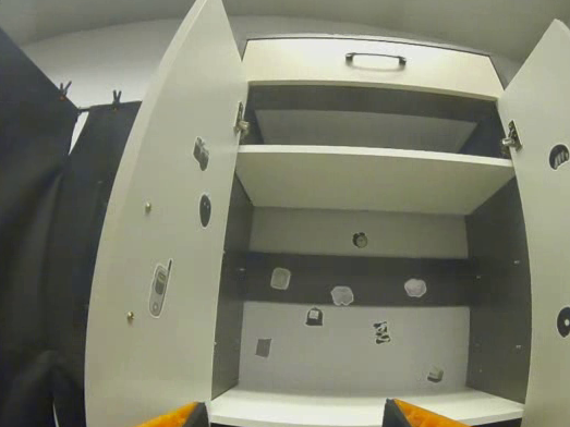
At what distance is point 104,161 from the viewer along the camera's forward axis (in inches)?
42.48

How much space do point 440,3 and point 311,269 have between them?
1967 millimetres

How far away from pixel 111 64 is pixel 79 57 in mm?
330

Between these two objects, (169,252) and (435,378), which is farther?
(435,378)

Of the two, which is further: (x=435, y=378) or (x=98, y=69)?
(x=98, y=69)

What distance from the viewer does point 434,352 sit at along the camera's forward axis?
0.62 m

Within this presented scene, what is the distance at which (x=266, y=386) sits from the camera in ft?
2.06

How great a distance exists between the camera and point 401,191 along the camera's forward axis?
62.9 cm

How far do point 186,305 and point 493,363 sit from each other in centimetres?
53.6

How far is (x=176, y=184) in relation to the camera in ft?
1.07

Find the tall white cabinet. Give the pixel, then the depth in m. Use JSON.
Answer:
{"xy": [364, 178], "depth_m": 0.594}

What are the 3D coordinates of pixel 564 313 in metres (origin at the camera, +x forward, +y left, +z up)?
(0.316, -0.349, -0.134)

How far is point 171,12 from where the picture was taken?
1.74m

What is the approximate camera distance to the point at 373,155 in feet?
1.71

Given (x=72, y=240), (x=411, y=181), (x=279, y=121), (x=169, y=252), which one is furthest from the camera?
(x=72, y=240)

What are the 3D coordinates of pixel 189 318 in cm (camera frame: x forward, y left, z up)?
(35.2, 10.5, -12.8)

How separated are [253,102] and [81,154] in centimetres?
77.3

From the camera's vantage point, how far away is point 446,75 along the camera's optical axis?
1.874ft
